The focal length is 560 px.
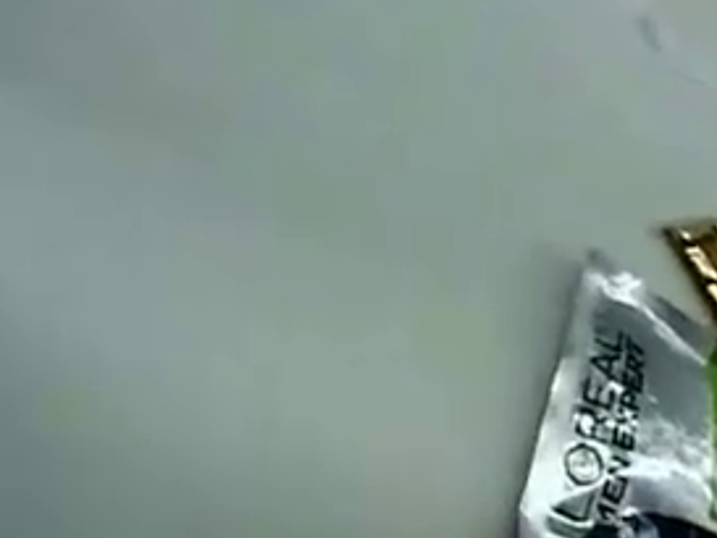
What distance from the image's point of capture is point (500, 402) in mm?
140

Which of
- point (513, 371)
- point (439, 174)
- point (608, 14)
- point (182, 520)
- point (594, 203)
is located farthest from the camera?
point (608, 14)

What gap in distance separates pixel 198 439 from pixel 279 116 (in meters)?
0.10

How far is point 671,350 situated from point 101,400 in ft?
0.56

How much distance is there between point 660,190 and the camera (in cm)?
22.8

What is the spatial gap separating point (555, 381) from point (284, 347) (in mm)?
76

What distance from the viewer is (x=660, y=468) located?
0.14m

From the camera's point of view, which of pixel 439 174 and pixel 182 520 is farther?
pixel 439 174

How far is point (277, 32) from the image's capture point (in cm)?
18.6

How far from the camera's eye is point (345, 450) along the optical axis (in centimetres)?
12.0

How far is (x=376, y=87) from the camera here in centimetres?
18.9

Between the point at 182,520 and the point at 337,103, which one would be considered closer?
the point at 182,520

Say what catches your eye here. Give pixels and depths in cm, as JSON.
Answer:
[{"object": "white table", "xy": [161, 255], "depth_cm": 13.0}, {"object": "silver sachet", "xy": [665, 457], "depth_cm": 14.1}]

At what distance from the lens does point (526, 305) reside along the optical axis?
16.1cm

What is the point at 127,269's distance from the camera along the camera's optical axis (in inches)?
4.92

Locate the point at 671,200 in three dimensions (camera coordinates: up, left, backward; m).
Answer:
(0.034, -0.142, -0.228)

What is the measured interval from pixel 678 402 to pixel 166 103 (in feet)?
0.61

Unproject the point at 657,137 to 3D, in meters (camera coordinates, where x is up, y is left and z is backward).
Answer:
(0.073, -0.153, -0.256)
